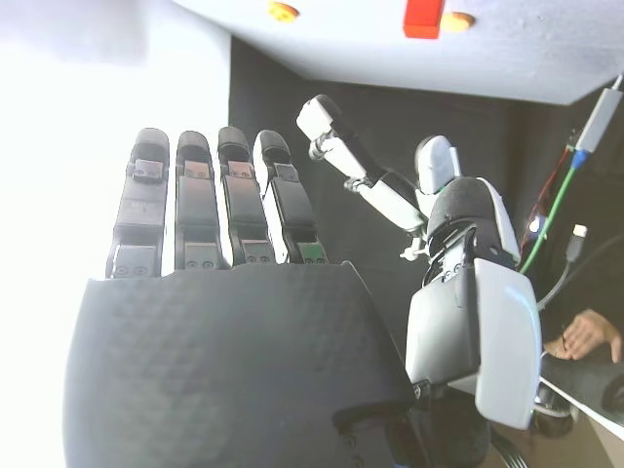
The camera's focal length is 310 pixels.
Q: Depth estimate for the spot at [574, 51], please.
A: roughly 42.6cm
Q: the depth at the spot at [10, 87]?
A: roughly 33.9cm
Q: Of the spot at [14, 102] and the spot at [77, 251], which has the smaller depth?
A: the spot at [14, 102]
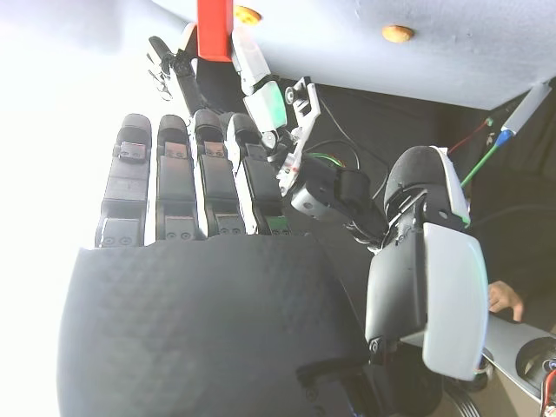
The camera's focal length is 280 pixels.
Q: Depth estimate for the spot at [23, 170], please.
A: roughly 37.8cm
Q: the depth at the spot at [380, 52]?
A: roughly 52.6cm
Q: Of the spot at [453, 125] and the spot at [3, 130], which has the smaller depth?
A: the spot at [3, 130]
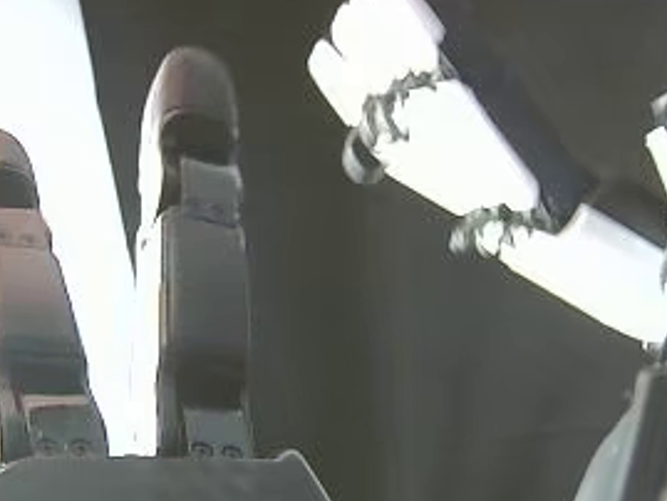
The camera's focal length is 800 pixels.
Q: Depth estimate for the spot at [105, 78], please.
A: roughly 70.5cm
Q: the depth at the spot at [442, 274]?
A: roughly 99.4cm
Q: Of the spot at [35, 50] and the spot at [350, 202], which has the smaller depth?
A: the spot at [35, 50]
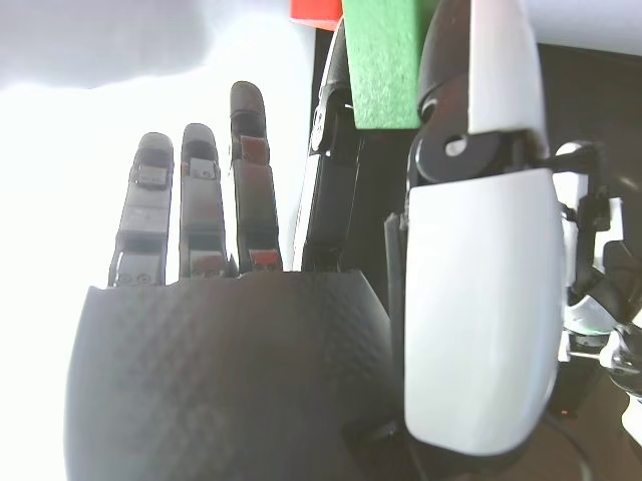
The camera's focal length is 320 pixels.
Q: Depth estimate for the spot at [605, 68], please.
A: roughly 59.1cm
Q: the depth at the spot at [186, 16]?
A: roughly 36.0cm
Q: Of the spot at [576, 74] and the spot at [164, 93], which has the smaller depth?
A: the spot at [164, 93]
